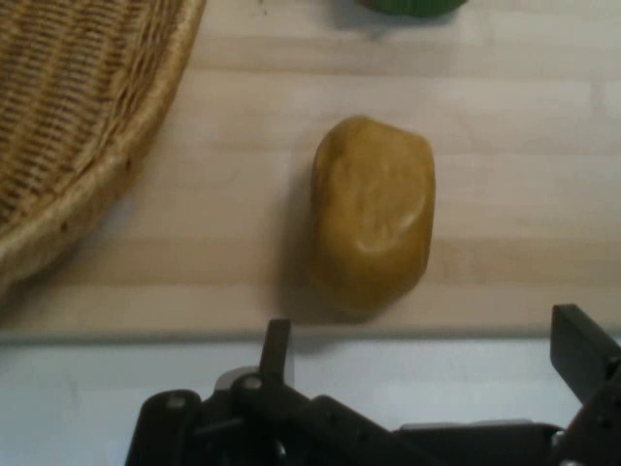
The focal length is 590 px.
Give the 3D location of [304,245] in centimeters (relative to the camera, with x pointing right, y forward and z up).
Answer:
(-0.3, 29.3, -0.6)

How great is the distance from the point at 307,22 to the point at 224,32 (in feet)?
0.155

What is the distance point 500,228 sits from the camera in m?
0.306

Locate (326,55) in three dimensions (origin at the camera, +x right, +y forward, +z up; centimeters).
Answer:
(0.9, 33.1, 9.9)

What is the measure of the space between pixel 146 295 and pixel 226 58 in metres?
0.137

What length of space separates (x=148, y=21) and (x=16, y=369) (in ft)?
0.600

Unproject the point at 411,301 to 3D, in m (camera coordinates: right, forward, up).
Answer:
(0.049, 0.288, -0.034)

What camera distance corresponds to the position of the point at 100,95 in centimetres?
29.4

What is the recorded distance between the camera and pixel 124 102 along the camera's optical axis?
0.293 metres

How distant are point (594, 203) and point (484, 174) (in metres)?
0.061

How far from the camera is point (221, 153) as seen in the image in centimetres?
30.5

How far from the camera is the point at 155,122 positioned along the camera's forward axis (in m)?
0.232

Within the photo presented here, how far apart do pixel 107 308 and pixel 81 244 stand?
0.034 m

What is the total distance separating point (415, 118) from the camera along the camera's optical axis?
32.3 centimetres

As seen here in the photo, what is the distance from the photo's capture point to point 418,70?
0.334 metres

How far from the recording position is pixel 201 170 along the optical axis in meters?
0.301

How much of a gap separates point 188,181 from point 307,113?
7.4cm

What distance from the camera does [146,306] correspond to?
277mm
